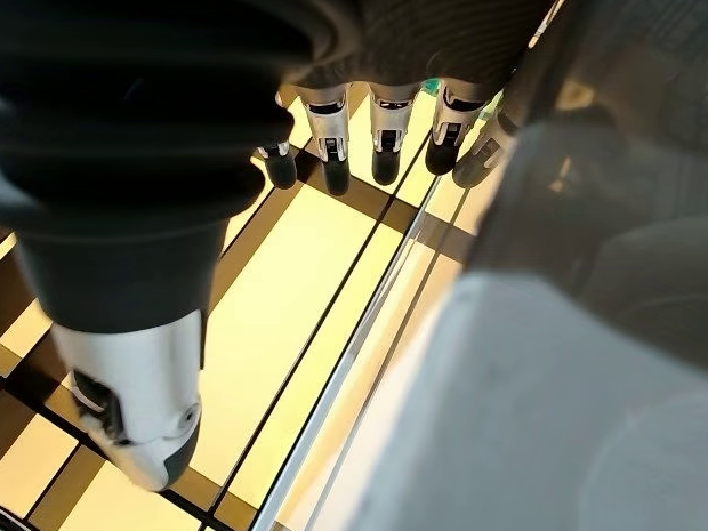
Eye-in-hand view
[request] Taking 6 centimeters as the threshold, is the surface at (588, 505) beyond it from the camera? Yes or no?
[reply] Yes.
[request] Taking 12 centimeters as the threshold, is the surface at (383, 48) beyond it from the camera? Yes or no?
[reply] No.
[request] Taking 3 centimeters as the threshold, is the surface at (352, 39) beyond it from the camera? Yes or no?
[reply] Yes.
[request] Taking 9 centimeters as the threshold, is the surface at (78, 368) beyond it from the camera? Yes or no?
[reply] No.
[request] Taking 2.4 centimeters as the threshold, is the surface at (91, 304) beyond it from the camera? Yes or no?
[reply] Yes.
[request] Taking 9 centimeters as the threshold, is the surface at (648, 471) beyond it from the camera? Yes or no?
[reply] Yes.
